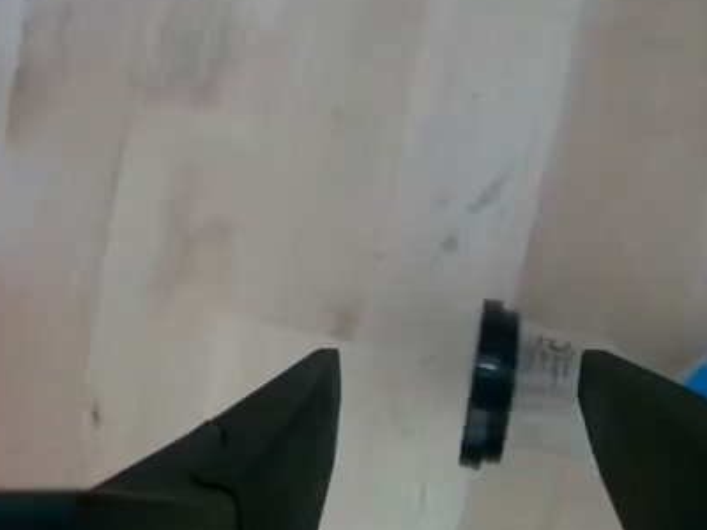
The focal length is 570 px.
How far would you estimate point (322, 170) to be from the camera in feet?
0.607

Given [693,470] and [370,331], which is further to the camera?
[370,331]

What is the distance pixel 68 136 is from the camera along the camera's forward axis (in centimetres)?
20.7

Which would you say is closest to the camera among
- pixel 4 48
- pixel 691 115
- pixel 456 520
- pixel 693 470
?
pixel 693 470

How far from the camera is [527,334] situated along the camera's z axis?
171 mm

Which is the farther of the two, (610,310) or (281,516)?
(610,310)

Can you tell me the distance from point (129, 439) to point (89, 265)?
2.44 inches

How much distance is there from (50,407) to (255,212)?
4.12 inches

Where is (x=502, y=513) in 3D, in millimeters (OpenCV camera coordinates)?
(47, 78, 175)

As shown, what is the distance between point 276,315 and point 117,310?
5.8cm

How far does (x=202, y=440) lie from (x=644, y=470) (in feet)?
0.203

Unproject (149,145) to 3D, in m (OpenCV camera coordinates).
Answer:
(-0.068, -0.040, 0.200)

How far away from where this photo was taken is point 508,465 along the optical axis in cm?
17.4

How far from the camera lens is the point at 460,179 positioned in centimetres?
17.4

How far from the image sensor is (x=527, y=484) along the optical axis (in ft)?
0.568

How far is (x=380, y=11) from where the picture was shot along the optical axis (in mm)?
178

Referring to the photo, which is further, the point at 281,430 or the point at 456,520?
the point at 456,520

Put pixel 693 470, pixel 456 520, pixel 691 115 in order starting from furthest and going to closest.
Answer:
pixel 456 520, pixel 691 115, pixel 693 470

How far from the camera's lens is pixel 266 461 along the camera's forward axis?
0.068 metres

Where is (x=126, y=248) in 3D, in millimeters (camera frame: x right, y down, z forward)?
(-77, -6, 204)

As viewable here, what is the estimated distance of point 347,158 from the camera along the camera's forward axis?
183mm

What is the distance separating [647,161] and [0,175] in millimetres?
218

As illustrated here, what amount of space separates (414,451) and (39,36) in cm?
19.1
